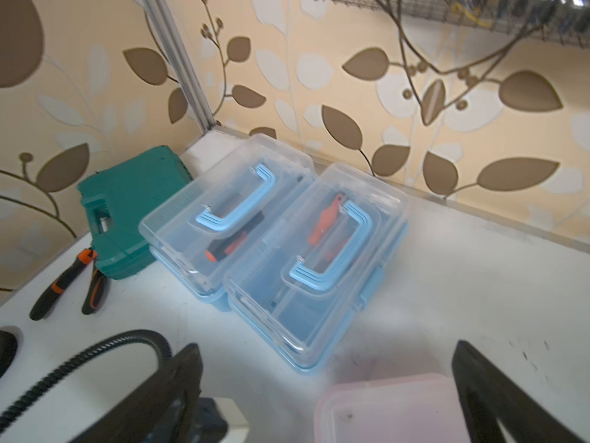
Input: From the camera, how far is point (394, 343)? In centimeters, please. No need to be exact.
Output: about 35 cm
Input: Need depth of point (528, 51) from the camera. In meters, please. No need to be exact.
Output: about 0.29 m
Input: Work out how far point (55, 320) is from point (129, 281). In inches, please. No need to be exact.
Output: about 4 in
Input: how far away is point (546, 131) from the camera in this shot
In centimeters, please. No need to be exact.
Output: about 34 cm
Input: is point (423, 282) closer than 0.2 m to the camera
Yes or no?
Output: no
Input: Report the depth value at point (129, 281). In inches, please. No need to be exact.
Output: about 19 in
